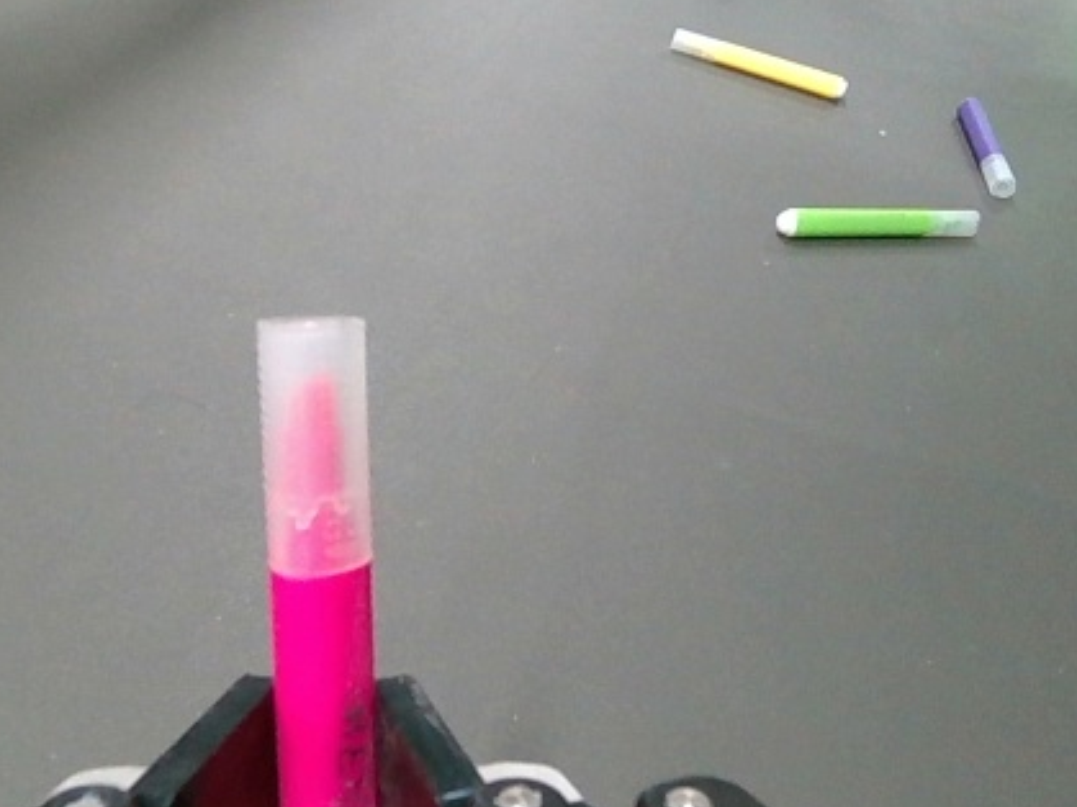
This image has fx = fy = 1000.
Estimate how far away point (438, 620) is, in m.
0.345
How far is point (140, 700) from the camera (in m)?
0.309
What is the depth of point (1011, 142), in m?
0.711
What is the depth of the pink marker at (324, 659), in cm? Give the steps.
Real size ≈ 1.4 cm
Edge pixels: (273, 662), (373, 658)
Size in the image = √((373 − 273)² + (662 − 658)²) = 100 px
Distance = focal length × real size ÷ size in the image = 1000 × 1.4 ÷ 100 = 14.0 cm
